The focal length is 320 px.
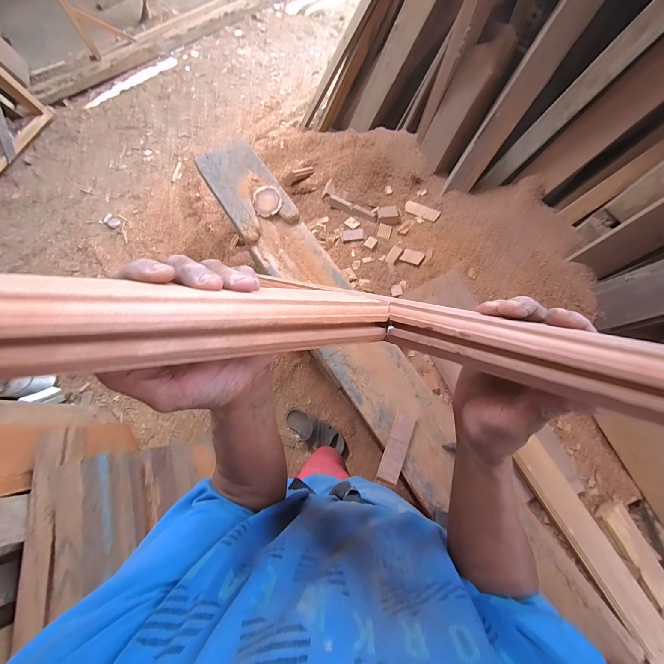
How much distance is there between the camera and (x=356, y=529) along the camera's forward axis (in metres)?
0.372

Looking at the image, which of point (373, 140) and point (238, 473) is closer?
point (238, 473)

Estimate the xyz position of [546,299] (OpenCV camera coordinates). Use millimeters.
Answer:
(636, -97, 941)

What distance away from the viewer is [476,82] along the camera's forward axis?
96.8cm

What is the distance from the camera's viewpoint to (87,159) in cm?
218.3

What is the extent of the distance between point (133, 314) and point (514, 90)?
1180mm

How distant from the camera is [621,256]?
33.42 inches

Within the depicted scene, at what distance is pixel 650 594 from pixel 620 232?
0.953 meters

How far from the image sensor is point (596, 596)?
804mm

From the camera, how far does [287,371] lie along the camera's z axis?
147.7 cm

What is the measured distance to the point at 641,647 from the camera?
0.790 m

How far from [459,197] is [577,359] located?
1146mm

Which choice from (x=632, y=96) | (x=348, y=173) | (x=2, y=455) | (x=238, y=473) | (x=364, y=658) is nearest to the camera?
(x=364, y=658)

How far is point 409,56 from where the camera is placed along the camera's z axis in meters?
1.168

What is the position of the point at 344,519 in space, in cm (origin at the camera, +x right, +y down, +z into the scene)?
(1.5, 22.8, 38.5)

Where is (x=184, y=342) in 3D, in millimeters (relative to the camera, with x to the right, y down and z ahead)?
(-79, 6, 169)

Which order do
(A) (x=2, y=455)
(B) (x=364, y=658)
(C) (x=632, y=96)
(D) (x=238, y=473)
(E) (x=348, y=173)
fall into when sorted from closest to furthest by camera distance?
(B) (x=364, y=658), (D) (x=238, y=473), (C) (x=632, y=96), (A) (x=2, y=455), (E) (x=348, y=173)

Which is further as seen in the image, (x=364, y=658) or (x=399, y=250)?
(x=399, y=250)

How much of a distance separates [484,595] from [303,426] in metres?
1.087

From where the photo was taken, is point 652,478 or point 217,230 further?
point 217,230

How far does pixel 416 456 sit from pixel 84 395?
4.987 feet

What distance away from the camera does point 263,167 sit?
101.5 cm

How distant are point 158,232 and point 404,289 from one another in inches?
63.14
